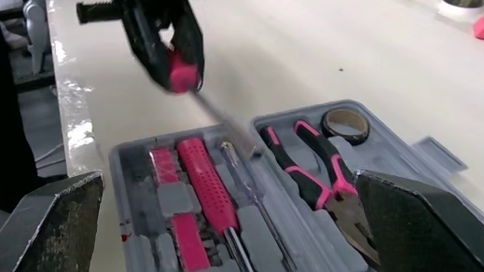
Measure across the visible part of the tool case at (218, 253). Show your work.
Physical span ≈ 14.4 cm
Edge pixels: (128, 270), (340, 231)
Apparent span = sqrt((340 - 128)^2 + (270 - 231)^2) = 216 px
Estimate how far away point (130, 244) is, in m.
0.248
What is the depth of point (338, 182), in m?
0.276
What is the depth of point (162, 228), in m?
0.263
